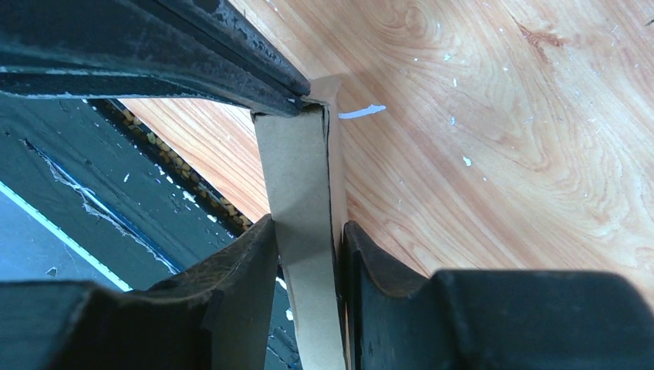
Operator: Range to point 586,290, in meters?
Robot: 0.033 meters
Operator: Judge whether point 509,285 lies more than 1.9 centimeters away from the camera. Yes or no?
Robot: Yes
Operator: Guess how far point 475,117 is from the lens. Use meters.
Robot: 0.185 meters
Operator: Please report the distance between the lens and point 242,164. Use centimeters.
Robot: 22.5 centimeters
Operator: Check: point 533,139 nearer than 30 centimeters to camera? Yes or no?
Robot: Yes
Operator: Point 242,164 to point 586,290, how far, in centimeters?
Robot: 21.0 centimeters
